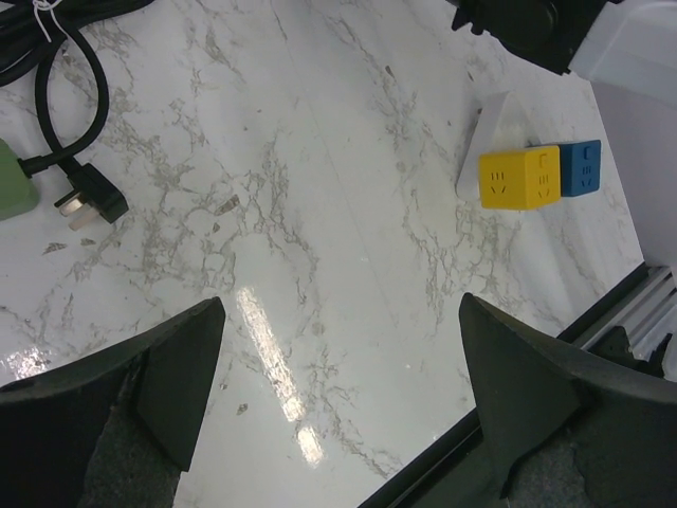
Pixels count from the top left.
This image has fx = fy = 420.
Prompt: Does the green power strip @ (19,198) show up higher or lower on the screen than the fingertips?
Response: In the frame, the green power strip @ (19,198) appears higher than the fingertips.

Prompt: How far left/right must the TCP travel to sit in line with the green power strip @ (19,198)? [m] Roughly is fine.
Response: Around 0.20m left.

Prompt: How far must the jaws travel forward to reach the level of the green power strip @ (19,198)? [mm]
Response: Around 107mm to go.

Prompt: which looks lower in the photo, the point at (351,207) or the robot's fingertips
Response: The robot's fingertips are lower in the photo.

